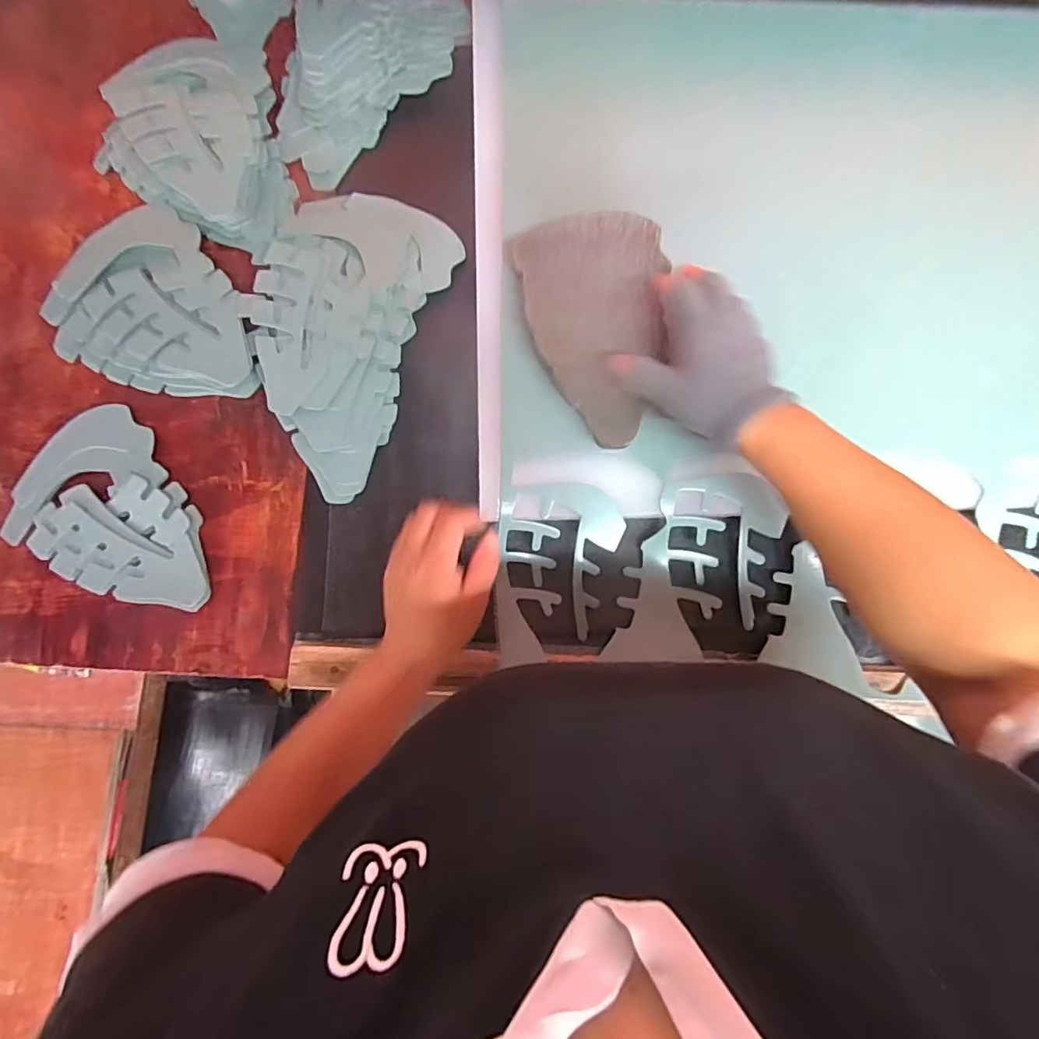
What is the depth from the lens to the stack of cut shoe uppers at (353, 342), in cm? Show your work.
Edges: (442, 222), (325, 502)
True span across the view ≈ 26.7 cm
Apparent span = sqrt((442 - 325)^2 + (502 - 222)^2) = 303 px
Focal length ≈ 550 px
Depth = focal length * true span / apparent span = 550 * 26.7 / 303 = 48.5 cm
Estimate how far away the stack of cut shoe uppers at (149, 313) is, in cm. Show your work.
Edges: (40, 310), (240, 310)
True span across the view ≈ 17.8 cm
Apparent span = 240 - 40 = 200 px
Depth = focal length * true span / apparent span = 550 * 17.8 / 200 = 49.0 cm
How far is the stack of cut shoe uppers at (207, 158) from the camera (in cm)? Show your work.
Edges: (213, 40), (213, 241)
True span across the view ≈ 18.6 cm
Apparent span = 241 - 40 = 201 px
Depth = focal length * true span / apparent span = 550 * 18.6 / 201 = 50.9 cm
